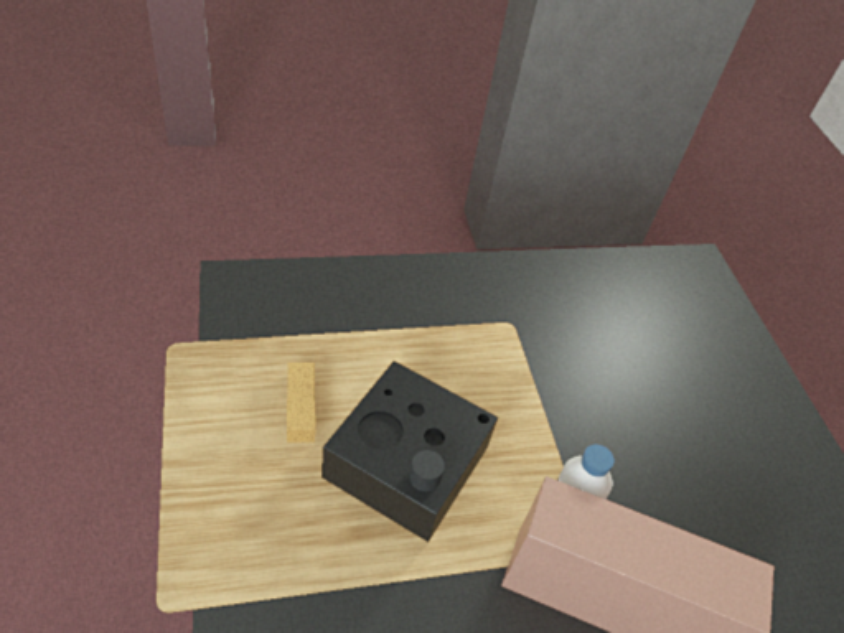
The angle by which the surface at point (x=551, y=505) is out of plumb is 90°.
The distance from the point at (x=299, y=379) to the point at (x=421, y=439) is 0.176 m.
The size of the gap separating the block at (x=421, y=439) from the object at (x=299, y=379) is 0.032 m.
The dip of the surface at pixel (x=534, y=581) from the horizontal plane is 90°.
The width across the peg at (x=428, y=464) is 0.033 m.
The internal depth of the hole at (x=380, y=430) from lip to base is 0.006 m.
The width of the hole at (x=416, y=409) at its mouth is 0.019 m.
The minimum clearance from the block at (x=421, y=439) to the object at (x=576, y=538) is 0.078 m.
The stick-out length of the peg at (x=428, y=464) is 0.026 m.
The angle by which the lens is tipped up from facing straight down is 42°.
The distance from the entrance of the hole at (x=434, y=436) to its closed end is 0.010 m.
